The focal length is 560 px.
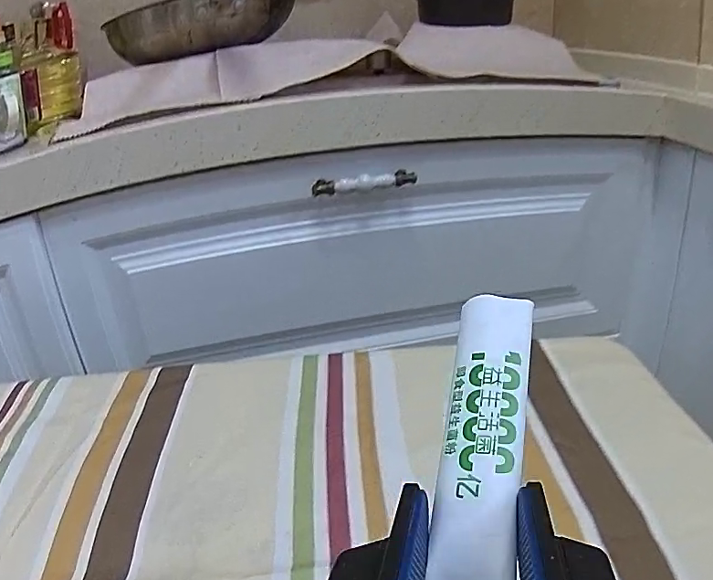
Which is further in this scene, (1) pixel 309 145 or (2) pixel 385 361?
(1) pixel 309 145

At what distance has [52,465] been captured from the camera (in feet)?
1.159

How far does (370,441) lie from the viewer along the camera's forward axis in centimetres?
34.9

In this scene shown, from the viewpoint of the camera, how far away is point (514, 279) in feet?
2.401

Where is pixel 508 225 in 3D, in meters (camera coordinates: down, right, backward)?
(-0.085, 0.190, -0.698)

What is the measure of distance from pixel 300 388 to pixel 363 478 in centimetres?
11.0

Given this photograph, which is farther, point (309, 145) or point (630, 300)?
point (630, 300)

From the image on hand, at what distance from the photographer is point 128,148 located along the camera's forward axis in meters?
0.565

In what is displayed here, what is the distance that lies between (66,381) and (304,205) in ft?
1.067

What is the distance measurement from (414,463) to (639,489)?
0.442ft

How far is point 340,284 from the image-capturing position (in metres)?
0.689

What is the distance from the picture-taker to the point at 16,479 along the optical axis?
341 mm

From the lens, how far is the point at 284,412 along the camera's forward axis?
385 mm

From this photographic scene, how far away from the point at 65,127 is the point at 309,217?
0.344 meters

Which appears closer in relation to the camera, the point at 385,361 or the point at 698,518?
the point at 698,518

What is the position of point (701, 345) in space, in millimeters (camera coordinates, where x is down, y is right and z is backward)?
(67, 463, -657)

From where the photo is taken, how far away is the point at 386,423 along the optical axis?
1.189 feet
